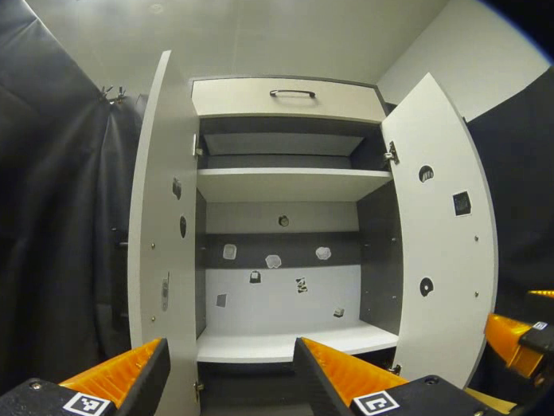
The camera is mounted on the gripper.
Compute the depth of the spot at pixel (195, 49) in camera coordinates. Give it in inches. 60.3
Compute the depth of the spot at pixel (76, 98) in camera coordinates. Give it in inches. 24.5
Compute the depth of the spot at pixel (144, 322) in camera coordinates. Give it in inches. 8.2
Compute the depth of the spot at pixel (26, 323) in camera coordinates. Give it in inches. 12.9
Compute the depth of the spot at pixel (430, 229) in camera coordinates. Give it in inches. 17.0
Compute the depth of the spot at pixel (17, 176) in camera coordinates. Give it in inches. 15.0
